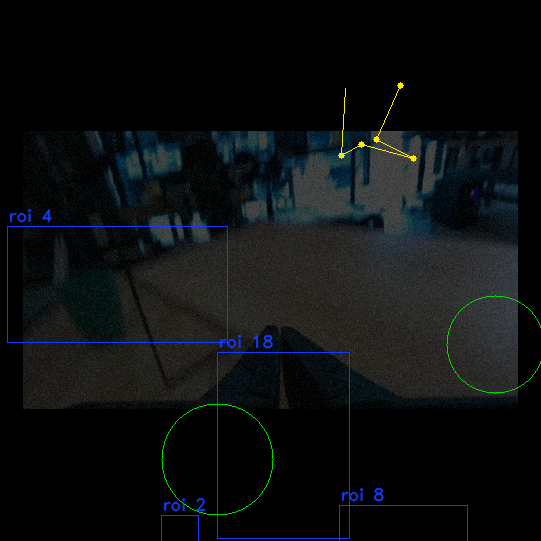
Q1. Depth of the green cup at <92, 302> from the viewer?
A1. 39.1 cm

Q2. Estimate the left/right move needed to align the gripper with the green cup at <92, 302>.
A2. 23.9 cm left

